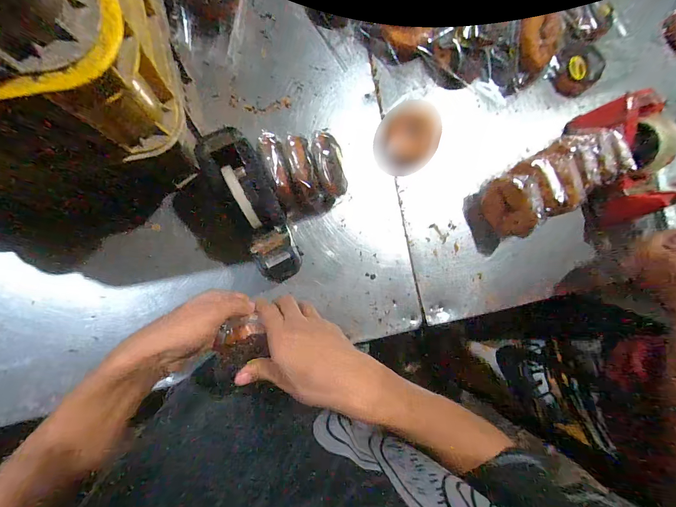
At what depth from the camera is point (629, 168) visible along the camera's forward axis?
1.573 ft

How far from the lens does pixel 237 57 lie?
1.643ft

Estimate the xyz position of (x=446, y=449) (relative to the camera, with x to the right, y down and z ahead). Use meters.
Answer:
(0.100, 0.179, 0.289)

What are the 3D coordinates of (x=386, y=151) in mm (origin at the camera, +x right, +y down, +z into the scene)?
(81, -170, 526)

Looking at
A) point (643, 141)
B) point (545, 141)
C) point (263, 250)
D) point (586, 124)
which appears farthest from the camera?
point (545, 141)

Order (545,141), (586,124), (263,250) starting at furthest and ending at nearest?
(545,141), (586,124), (263,250)

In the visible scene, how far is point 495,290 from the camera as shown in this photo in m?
0.55

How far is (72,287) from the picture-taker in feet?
1.50

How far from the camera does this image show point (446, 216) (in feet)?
1.79

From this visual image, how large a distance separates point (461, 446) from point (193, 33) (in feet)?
2.11

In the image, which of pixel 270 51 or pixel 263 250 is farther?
pixel 270 51

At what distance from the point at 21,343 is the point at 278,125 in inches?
19.30

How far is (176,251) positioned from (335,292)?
257mm

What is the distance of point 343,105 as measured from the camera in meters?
0.54

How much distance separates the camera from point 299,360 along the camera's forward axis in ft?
0.88

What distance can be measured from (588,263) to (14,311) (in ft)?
2.94

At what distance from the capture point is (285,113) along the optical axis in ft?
1.70

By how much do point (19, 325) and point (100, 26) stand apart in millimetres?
442

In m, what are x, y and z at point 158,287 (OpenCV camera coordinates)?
(-0.277, 0.051, 0.485)

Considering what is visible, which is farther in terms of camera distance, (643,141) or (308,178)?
(643,141)

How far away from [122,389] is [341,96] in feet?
1.65

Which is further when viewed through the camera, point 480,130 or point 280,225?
point 480,130

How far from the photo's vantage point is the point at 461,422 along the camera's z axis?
12.39 inches
